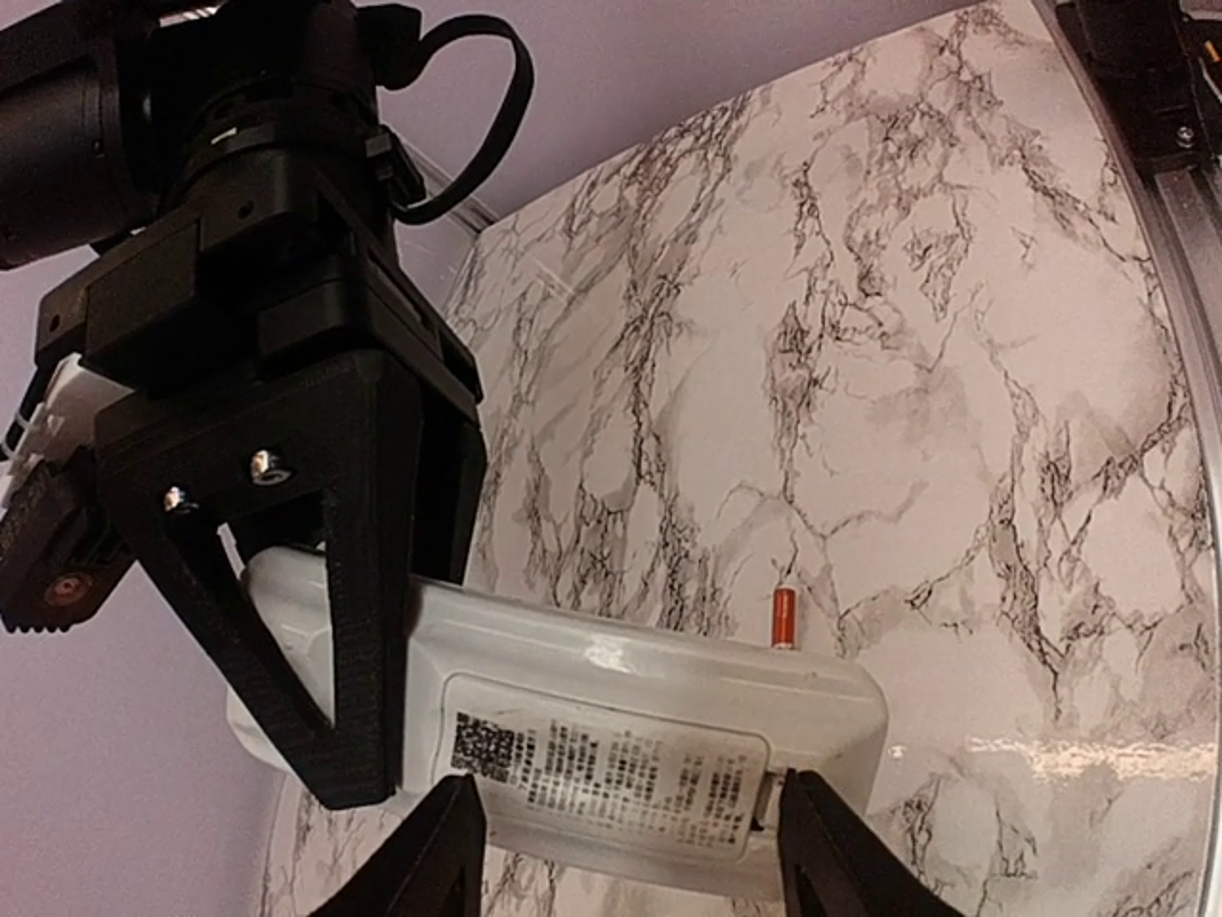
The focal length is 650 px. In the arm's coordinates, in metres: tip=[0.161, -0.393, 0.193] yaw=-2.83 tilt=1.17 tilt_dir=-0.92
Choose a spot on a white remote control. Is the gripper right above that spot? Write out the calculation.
White remote control: pixel (631, 707)
Spot straight below the gripper: (652, 809)
Error right in the picture ~ 0.002 m
Error up in the picture ~ 0.016 m
Picture right, in the arm's axes = (cos(yaw), sin(yaw)) = (cos(-2.83), sin(-2.83)) = (-0.952, -0.307)
Picture up, in the arm's axes = (-sin(yaw), cos(yaw)) = (0.307, -0.952)
Move = error right * picture right + error up * picture up = 0.002 * (-0.952, -0.307) + 0.016 * (0.307, -0.952) = (0.003, -0.016) m
Target = tip + move = (0.161, -0.393) + (0.003, -0.016) = (0.164, -0.409) m
Length of the move = sqrt(0.003**2 + (-0.016)**2) = 0.016 m
Lined up (within 0.02 m)? 0.016 < 0.02, so yes
